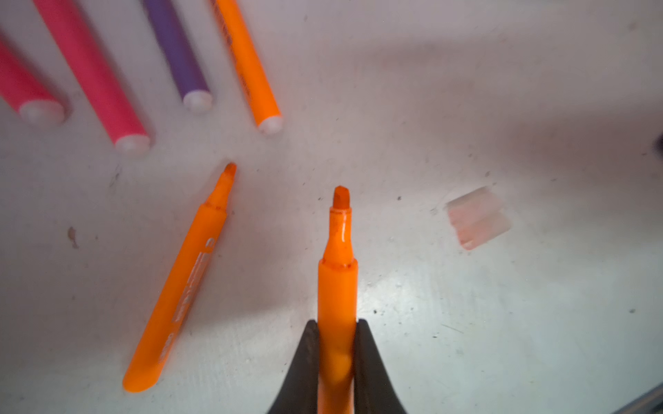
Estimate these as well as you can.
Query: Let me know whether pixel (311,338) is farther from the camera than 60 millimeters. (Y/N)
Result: Y.
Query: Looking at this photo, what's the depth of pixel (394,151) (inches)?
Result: Its depth is about 6.4 inches.
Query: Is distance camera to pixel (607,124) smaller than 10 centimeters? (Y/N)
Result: N.
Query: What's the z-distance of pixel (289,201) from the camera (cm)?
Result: Approximately 14.7 centimeters.
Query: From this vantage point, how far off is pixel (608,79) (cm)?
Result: Pixel (608,79) sits about 21.2 centimeters away.
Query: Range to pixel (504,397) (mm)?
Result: Maybe 183 millimeters.
